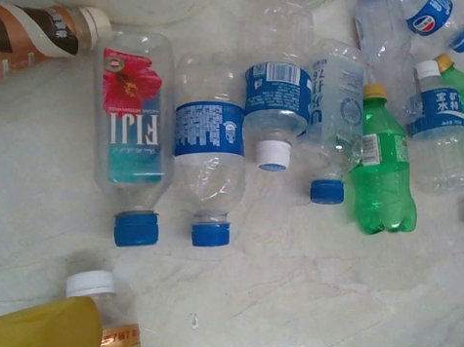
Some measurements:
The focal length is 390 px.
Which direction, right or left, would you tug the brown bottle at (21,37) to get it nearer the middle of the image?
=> right
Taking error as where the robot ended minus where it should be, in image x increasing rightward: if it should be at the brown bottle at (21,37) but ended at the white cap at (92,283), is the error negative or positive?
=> positive
